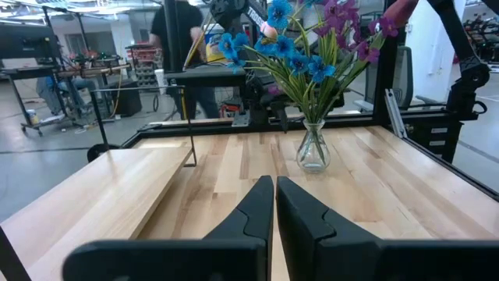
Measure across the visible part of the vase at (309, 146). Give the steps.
True size ≈ 5.8 cm
Endpoints: (299, 147), (327, 146)
Size in pixels = √((327 - 299)² + (147 - 146)²) = 28 px
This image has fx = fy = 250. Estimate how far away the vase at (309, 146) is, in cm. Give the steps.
Depth = focal length · true size / size in pixels = 250 · 5.8 / 28 = 51.8 cm
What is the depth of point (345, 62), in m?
0.440
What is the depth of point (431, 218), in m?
0.402
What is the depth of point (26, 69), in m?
3.512
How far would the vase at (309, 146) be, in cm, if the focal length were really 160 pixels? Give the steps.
Depth = focal length · true size / size in pixels = 160 · 5.8 / 28 = 33.1 cm
